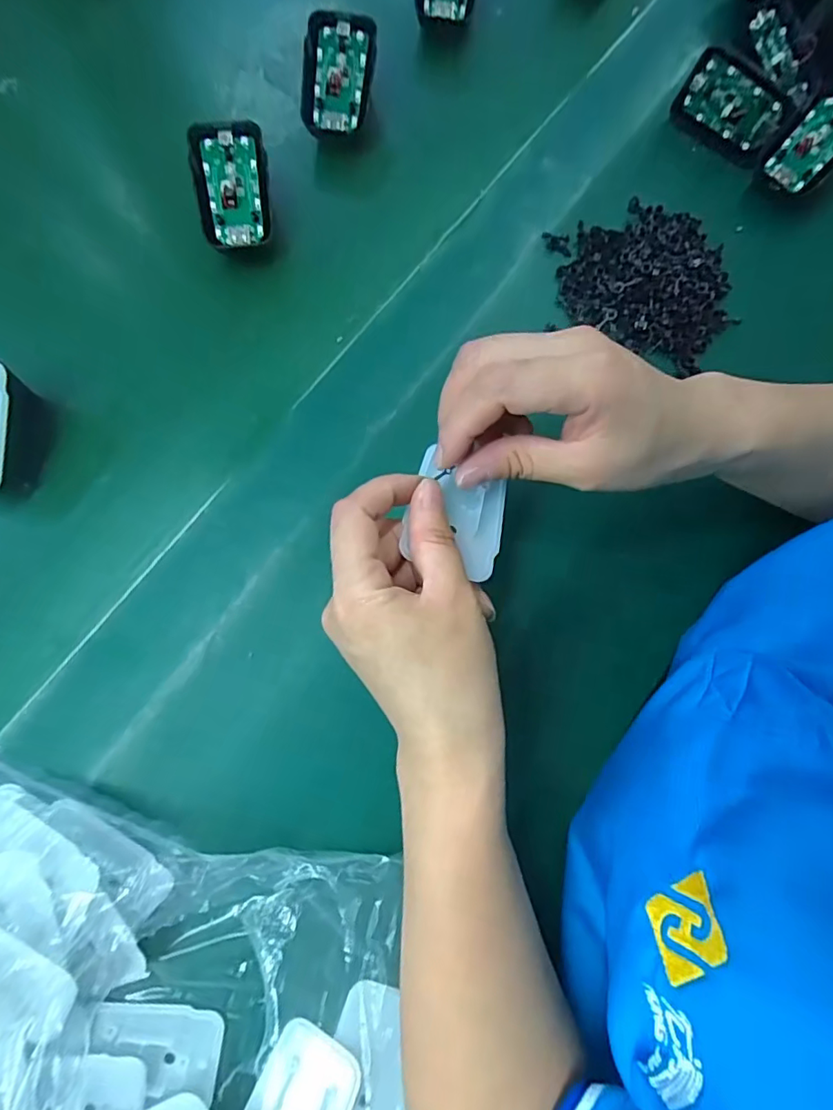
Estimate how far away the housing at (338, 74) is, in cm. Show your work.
Opposite edges: (343, 12), (336, 137)
Real size ≈ 8.0 cm
Size in the image = √((343 - 336)² + (137 - 12)²) = 125 px
Focal length ≈ 530 px
Depth = focal length · real size / size in the image = 530 · 8.0 / 125 = 33.9 cm
